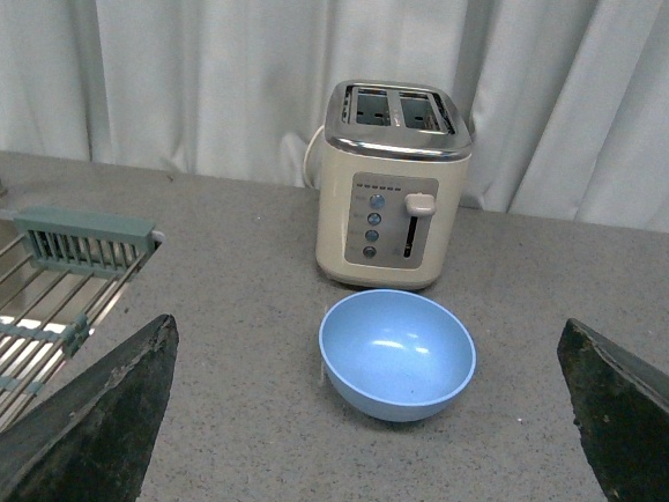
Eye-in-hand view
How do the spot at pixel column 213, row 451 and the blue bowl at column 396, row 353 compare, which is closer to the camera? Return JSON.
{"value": "spot at pixel column 213, row 451"}
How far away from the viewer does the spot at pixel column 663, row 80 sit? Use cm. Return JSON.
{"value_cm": 60.1}
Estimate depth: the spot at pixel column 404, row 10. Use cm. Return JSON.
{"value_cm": 60.2}
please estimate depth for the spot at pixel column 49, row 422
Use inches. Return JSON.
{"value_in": 2.6}
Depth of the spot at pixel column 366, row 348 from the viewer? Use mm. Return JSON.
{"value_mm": 457}
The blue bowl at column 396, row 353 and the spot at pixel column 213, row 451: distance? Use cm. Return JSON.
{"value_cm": 19.4}
